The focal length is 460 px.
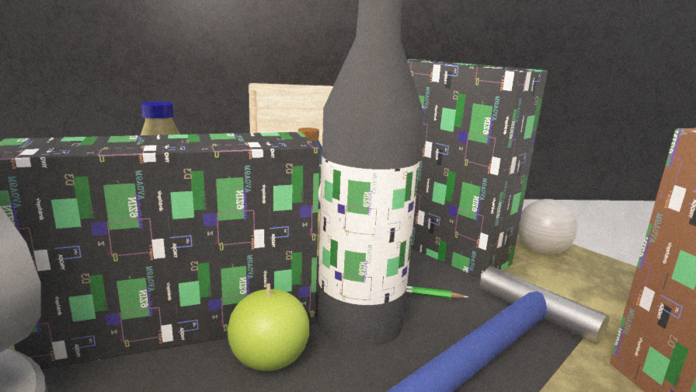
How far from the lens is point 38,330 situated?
320mm

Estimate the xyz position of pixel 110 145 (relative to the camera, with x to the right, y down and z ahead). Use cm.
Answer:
(-16.7, -3.5, 32.1)

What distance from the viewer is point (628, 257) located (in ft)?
8.26

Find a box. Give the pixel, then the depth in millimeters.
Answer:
[158, 235], 326 millimeters

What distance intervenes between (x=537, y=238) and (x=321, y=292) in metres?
0.28

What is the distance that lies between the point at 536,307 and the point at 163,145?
332 millimetres

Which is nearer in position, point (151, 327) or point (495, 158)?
point (151, 327)

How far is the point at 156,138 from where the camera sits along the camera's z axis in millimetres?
347

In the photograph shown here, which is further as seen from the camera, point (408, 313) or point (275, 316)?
point (408, 313)

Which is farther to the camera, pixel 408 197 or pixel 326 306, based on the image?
pixel 326 306

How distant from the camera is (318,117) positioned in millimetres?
2245

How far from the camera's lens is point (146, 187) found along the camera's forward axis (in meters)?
0.31

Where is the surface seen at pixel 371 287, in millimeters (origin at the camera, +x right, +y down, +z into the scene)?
(18, 71, 352)

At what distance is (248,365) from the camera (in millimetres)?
324

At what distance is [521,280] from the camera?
0.43m

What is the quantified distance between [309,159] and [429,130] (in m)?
0.20

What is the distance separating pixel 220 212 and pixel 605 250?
275.7cm

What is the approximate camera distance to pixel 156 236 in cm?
32.6

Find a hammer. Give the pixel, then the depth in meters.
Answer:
(503, 331), 0.360 meters

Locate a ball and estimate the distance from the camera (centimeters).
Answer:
(548, 226), 51.6 centimeters
